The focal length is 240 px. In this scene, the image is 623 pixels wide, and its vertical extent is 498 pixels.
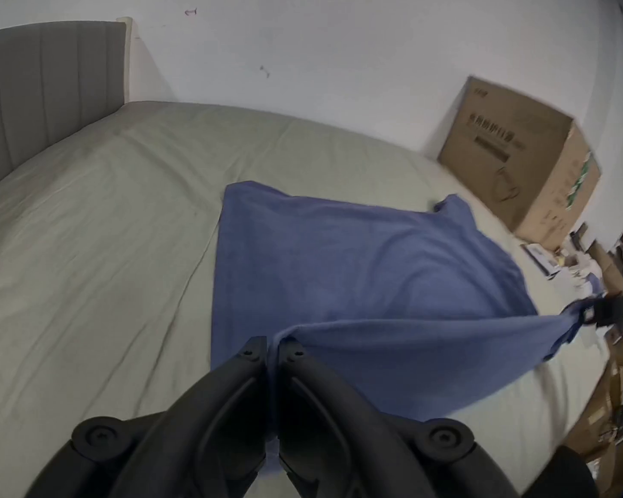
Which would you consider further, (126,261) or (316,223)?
(316,223)

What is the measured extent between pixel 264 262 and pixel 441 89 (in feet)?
3.816

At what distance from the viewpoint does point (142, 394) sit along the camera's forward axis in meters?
0.142

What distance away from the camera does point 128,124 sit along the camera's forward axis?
497 millimetres

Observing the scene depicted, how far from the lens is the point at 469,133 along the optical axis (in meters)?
0.900

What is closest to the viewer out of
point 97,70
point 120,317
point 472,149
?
point 120,317

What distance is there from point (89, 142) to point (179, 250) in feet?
1.553

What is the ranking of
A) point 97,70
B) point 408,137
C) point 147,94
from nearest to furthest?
point 97,70 < point 147,94 < point 408,137

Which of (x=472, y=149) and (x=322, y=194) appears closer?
(x=322, y=194)

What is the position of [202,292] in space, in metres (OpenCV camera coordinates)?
(-0.111, 0.046, 0.231)

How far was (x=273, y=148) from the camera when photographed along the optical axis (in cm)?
56.3

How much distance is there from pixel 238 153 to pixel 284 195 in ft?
0.598

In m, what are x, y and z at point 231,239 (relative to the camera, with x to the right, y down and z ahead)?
(-0.100, -0.011, 0.295)

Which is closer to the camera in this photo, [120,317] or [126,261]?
[120,317]

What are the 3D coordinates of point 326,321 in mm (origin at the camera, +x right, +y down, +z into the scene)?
(17, 76, 247)

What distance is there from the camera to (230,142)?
52.7cm

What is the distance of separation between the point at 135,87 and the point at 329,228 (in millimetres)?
1038

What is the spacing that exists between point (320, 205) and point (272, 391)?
35.2 centimetres

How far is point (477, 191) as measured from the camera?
2.848ft

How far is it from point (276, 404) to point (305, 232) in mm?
273

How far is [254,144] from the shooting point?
0.552m

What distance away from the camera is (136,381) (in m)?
0.147

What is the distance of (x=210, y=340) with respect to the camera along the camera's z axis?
199mm
